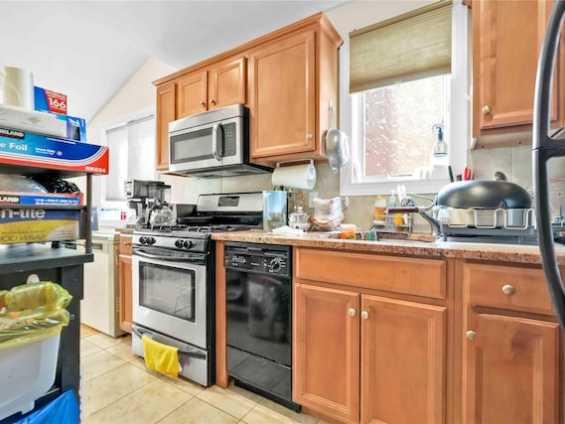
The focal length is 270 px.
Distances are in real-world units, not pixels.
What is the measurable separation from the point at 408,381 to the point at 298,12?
251 cm

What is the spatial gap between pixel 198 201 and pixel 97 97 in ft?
7.55

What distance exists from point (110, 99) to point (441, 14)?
3.80 meters

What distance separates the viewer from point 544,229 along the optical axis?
1.57 feet

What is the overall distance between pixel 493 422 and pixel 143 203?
2.85 meters

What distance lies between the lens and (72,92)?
343 cm

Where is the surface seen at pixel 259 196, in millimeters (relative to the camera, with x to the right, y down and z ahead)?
(-175, -125, 2116)

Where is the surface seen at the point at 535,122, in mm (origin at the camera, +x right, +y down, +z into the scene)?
(481, -169, 484)

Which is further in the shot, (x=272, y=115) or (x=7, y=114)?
(x=272, y=115)

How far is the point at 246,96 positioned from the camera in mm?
2054

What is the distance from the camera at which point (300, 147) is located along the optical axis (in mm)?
1817

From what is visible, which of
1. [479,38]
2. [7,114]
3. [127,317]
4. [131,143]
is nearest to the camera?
[7,114]

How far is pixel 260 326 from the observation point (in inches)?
58.6

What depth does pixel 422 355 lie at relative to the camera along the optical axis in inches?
41.8

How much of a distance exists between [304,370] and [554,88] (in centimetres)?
175

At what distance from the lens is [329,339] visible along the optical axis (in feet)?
4.21

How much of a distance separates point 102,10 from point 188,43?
2.12 feet

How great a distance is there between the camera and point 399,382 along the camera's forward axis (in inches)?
43.8

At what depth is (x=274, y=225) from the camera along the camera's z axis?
6.48ft

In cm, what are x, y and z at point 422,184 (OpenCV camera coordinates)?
(92, -18, 171)

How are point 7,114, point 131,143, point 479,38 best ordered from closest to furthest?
1. point 7,114
2. point 479,38
3. point 131,143

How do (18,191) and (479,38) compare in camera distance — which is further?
(479,38)

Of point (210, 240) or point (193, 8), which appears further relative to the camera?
point (193, 8)
